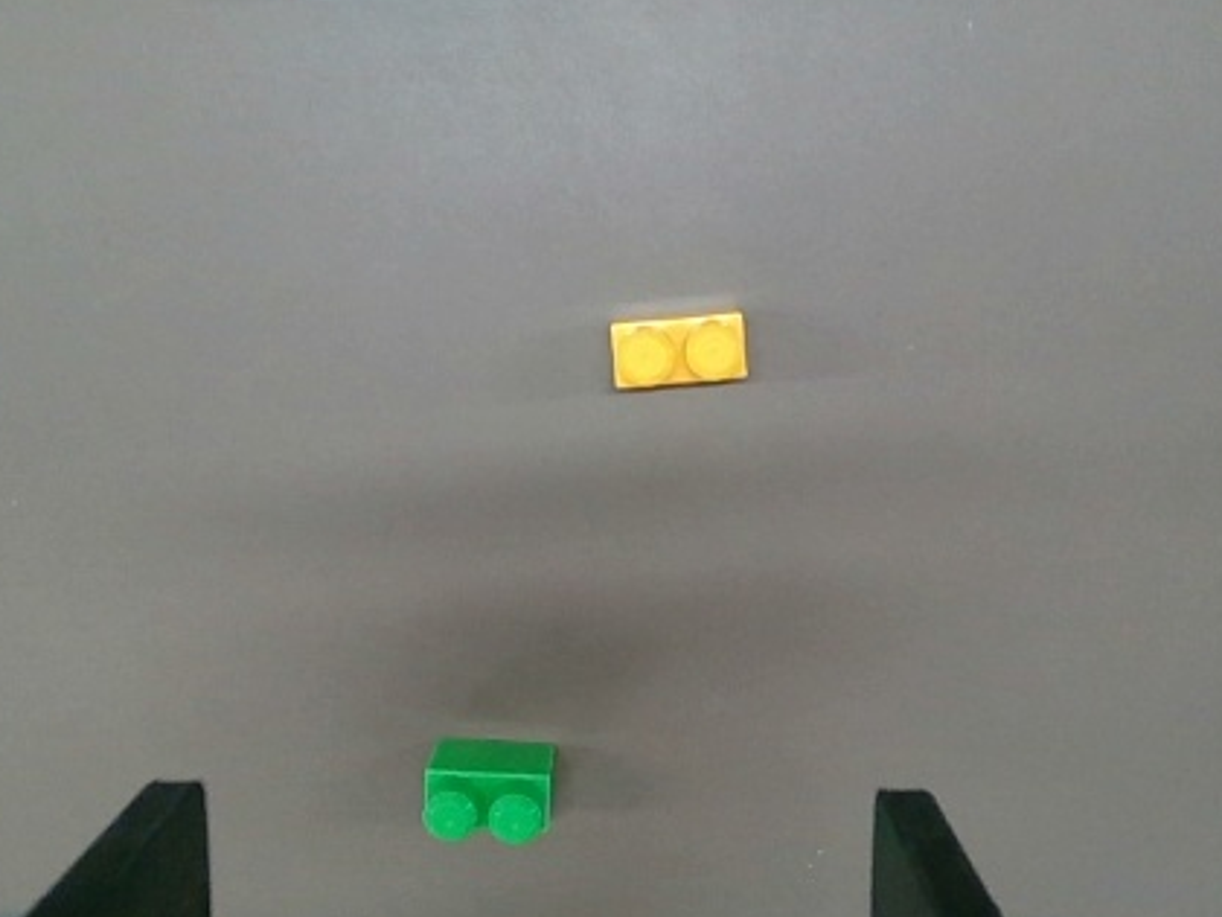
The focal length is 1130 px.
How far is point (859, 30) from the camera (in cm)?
54.6
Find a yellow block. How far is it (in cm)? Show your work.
Location: (696, 350)
Edge pixels: (615, 357), (743, 345)
Size in pixels = sqrt((743 - 615)^2 + (357 - 345)^2) = 129 px
Real size ≈ 6.0 cm
Distance = focal length * real size / size in pixels = 1130 * 6.0 / 129 = 52.6 cm
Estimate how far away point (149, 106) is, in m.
0.550
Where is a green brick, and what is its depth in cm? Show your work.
Location: (481, 781)
Edge pixels: (427, 787), (552, 793)
Size in pixels = sqrt((552 - 427)^2 + (793 - 787)^2) = 125 px
Real size ≈ 6.2 cm
Distance = focal length * real size / size in pixels = 1130 * 6.2 / 125 = 56.0 cm
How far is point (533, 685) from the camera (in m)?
0.591
